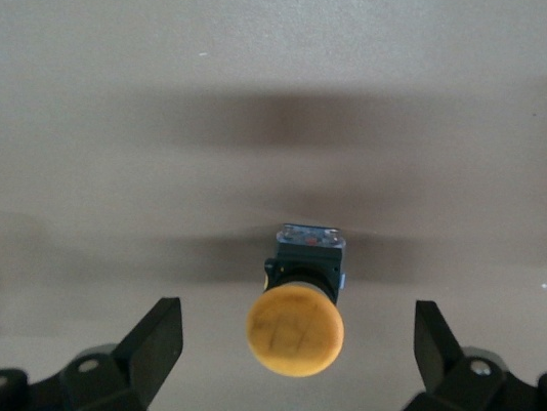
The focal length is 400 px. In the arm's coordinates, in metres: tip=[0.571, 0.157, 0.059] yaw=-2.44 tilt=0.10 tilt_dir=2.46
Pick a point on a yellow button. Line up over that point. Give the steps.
Yellow button: pixel (295, 326)
Spot straight below the gripper: (302, 310)
Error right in the picture ≈ -0.002 m
Error up in the picture ≈ 0.002 m
Picture right, in the arm's axes = (cos(yaw), sin(yaw)) = (cos(-2.44), sin(-2.44)) = (-0.764, -0.645)
Picture up, in the arm's axes = (-sin(yaw), cos(yaw)) = (0.645, -0.764)
Move = error right × picture right + error up × picture up = -0.002 × (-0.764, -0.645) + 0.002 × (0.645, -0.764) = (0.003, 0.000) m
Target = tip + move = (0.571, 0.157) + (0.003, 0.000) = (0.574, 0.157) m
Length of the move = √(0.003² + 0.000²) = 0.003 m
Lined up before moving (within 0.02 m)? 0.003 < 0.02, so yes
